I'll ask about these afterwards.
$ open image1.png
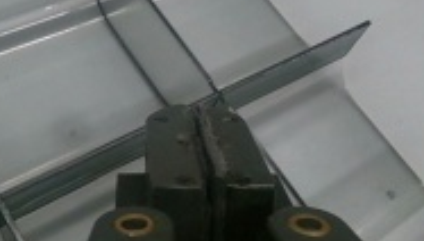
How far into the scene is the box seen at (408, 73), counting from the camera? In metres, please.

~0.154 m.

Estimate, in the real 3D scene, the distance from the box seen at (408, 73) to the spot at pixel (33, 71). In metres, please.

~0.110 m.

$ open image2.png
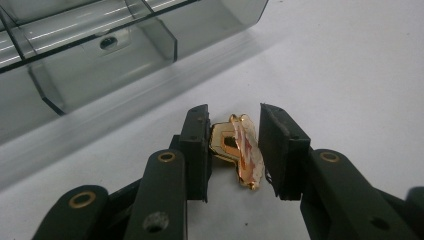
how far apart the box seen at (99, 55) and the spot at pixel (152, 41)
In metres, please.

~0.022 m.

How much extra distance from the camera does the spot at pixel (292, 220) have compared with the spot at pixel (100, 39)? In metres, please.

~0.025 m.

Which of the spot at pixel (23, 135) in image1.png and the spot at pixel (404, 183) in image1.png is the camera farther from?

The spot at pixel (404, 183) in image1.png.

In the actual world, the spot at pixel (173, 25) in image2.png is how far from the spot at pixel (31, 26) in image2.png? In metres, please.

~0.084 m.

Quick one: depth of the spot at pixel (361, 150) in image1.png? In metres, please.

~0.163 m.

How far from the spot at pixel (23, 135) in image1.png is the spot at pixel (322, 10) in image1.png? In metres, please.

~0.103 m.

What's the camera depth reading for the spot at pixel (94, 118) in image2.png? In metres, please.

~0.108 m.

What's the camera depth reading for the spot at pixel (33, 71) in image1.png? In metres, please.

~0.138 m.

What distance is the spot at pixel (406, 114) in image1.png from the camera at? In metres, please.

~0.160 m.

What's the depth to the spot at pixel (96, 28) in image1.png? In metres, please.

~0.153 m.

